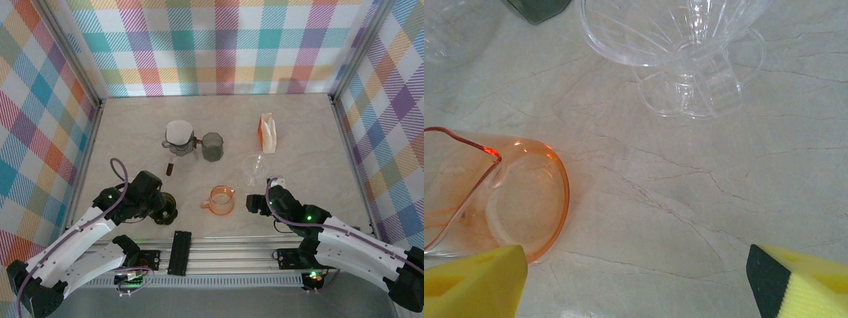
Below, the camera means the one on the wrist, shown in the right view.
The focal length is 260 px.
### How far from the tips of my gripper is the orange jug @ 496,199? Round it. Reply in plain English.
Something like 0.19 meters.

